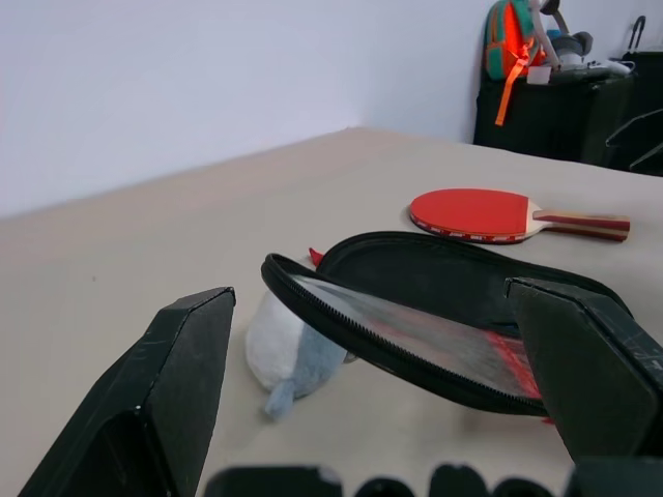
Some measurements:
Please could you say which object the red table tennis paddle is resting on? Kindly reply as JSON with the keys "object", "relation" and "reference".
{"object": "red table tennis paddle", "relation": "on", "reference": "table"}
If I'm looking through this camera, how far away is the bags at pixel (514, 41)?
It's about 39.3 inches away.
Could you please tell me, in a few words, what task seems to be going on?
Handling a zippered paddle case
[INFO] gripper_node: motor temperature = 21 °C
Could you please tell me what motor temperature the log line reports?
The log line reports a motor temperature of 21 °C.
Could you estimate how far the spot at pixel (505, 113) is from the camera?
Its depth is about 42.3 inches.
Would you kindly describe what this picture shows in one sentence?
A gripper's two dark jaws are over a pale table holding an open black zippered case with a clear panel, a red table tennis paddle and a grey and white plush toy, with a colourful backpack and other items in the background.
